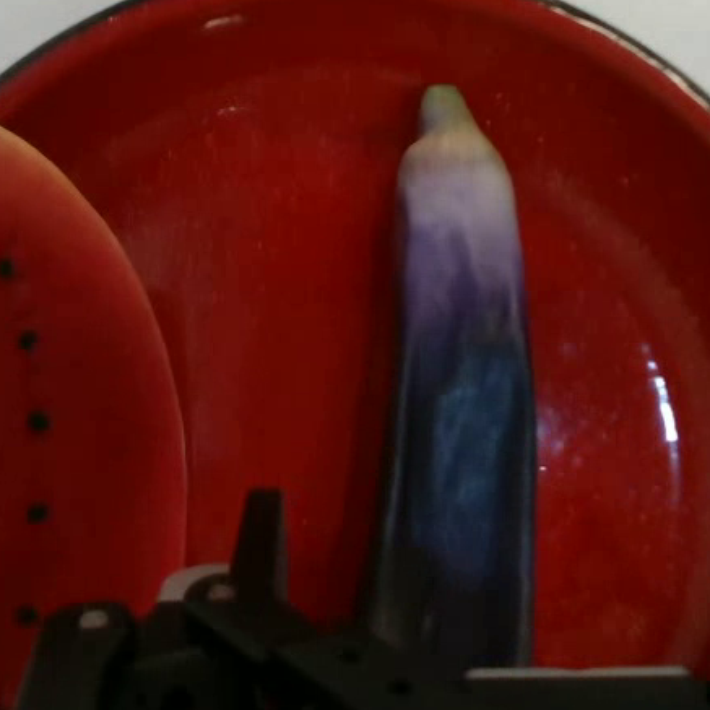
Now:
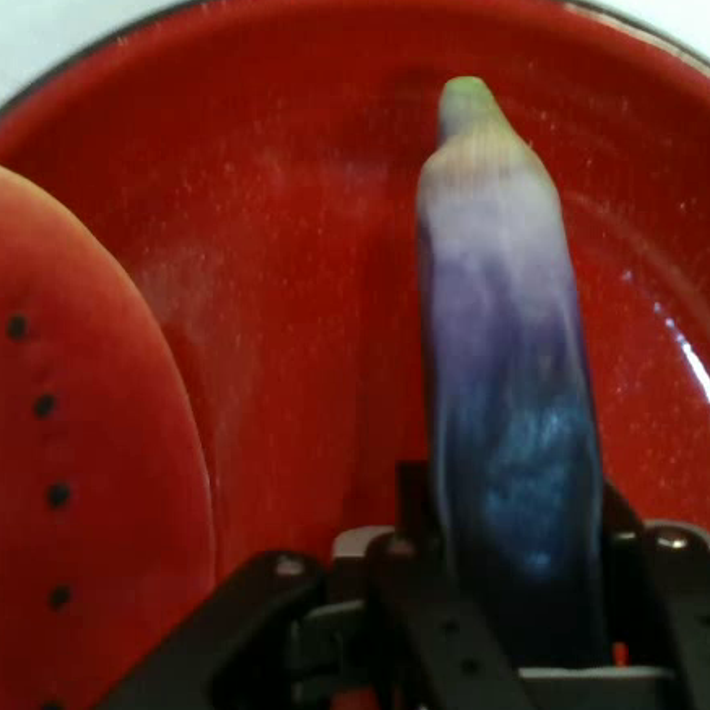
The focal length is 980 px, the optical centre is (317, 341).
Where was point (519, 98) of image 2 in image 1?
[478, 79]
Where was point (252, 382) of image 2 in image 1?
[228, 339]
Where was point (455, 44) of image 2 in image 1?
[419, 28]
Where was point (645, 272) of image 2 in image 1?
[593, 243]
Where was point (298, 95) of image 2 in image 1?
[275, 72]
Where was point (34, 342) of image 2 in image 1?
[21, 282]
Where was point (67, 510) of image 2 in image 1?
[47, 436]
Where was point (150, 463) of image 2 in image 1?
[126, 402]
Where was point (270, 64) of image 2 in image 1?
[249, 42]
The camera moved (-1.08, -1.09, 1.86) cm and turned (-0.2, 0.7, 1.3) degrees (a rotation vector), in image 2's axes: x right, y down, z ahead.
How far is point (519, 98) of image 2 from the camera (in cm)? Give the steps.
Match in image 1: (478, 79)
Lens distortion: small
Without the rotation = (478, 79) rotated by (0.2, -0.7, -1.3) degrees = (460, 72)
Disparity in x = 460 - 519 = -59 px
Pixels from centre = 460 - 317 = 143 px
Depth = (focal length * move right - pixels from centre * move ahead) / disparity = (980 * (-1.08) - 143 * 1.86) / (-59) = (-1058.4 - 265.98) / (-59) = -1324.38 / (-59) = 22.4 cm
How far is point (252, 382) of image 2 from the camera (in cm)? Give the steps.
Match in image 1: (228, 339)
Lens distortion: small
Without the rotation = (228, 339) rotated by (0.2, -0.7, -1.3) degrees = (216, 338)
Disparity in y = 338 - 382 = -44 px
Pixels from centre = 338 - 341 = -3 px
Depth = (focal length * move down - pixels from centre * move ahead) / disparity = (980 * (-1.09) - (-3) * 1.86) / (-44) = (-1068.2 - (-5.58)) / (-44) = -1062.62 / (-44) = 24.2 cm
